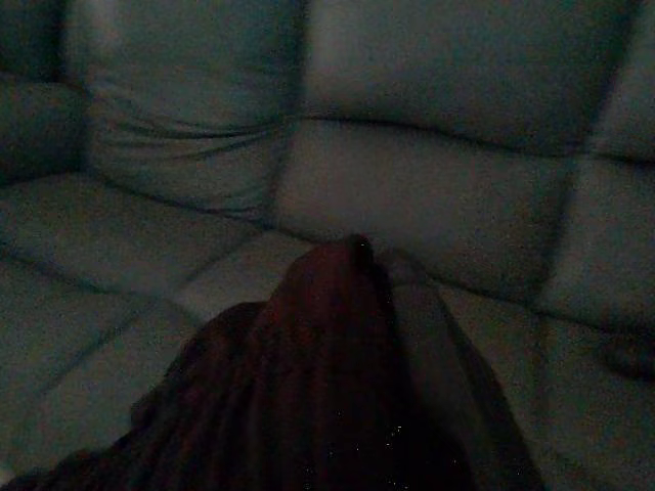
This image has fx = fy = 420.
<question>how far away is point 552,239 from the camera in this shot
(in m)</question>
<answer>I'd estimate 0.651 m.</answer>
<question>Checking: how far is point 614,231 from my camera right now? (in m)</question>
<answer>0.603 m from the camera.</answer>
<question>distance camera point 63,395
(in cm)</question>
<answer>Its depth is about 45.1 cm.</answer>
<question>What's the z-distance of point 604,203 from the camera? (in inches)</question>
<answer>Roughly 24.3 in from the viewpoint.</answer>
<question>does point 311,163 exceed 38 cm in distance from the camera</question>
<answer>yes</answer>
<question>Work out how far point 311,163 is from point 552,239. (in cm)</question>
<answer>About 42.6 cm, straight-line.</answer>
